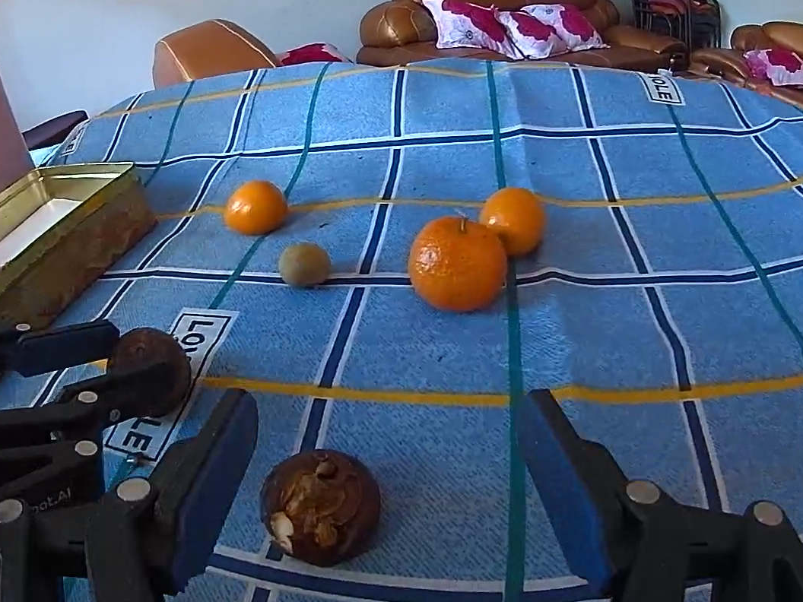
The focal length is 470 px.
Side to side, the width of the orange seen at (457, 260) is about 5 centimeters.
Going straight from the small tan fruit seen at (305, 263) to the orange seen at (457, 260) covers 8 centimeters.
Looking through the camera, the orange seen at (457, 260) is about 21 centimeters away.
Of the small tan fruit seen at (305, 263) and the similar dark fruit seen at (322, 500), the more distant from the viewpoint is the small tan fruit.
